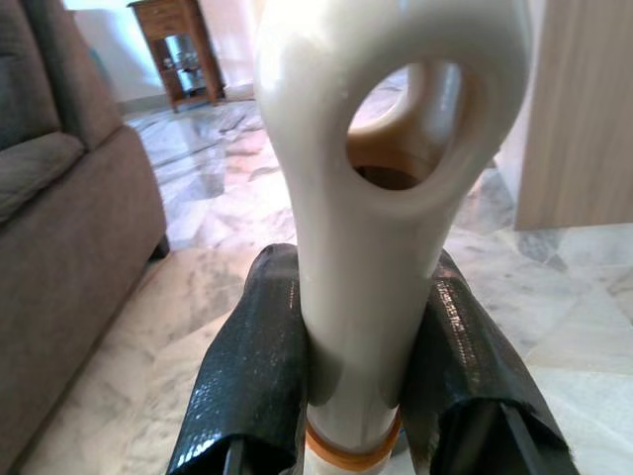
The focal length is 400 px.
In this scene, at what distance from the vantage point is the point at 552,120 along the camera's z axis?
98.2 cm

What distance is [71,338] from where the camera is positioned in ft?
2.991

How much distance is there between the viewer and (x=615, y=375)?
0.840 meters

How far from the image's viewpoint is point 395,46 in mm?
60

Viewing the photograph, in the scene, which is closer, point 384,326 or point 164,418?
point 384,326

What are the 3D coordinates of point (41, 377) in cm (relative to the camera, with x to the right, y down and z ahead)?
(-57.8, 29.7, 83.1)

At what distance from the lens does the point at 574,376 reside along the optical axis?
852 millimetres

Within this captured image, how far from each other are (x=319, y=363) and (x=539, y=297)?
3.629ft

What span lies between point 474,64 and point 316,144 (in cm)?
2.9

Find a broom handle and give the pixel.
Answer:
(376, 247)

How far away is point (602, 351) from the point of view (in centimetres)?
88.0

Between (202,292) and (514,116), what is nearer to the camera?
(514,116)

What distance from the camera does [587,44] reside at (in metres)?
0.878

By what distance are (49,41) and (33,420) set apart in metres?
0.835

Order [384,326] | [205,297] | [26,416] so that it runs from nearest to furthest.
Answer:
[384,326] < [26,416] < [205,297]

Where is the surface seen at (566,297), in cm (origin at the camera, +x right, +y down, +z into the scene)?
(61.3, 15.8, 100.3)

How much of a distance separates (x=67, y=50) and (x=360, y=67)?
1173 millimetres

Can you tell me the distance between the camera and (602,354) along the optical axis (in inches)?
34.44
